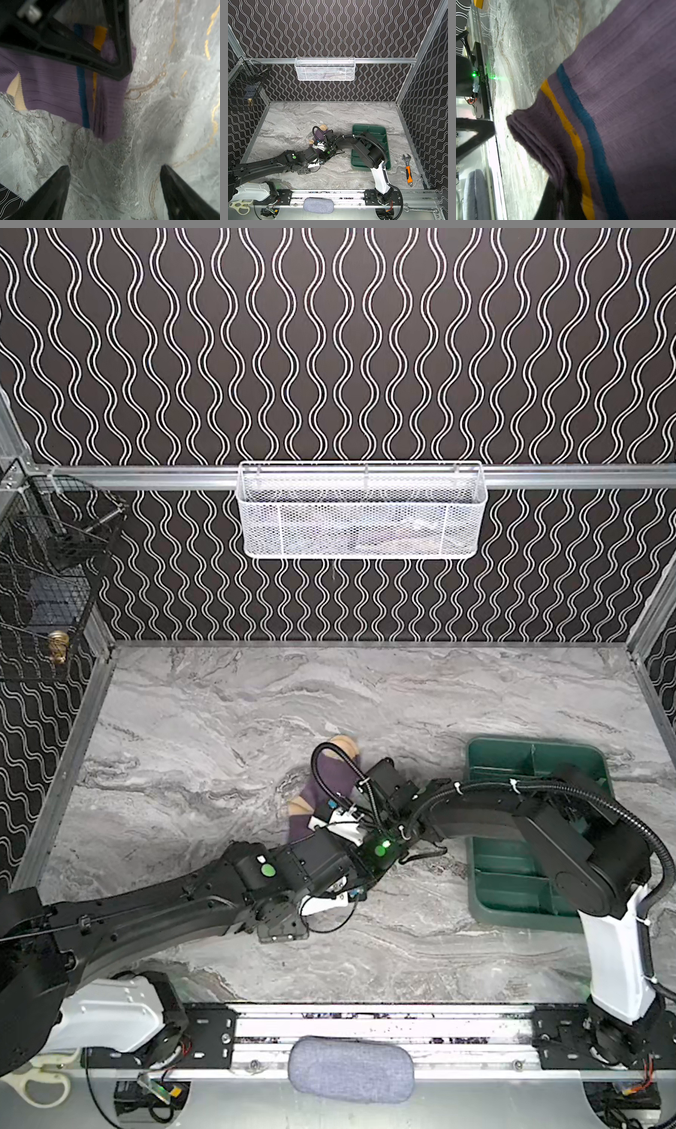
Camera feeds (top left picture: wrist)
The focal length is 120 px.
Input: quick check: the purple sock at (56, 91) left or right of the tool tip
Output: left
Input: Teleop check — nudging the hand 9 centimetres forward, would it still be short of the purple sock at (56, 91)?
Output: No
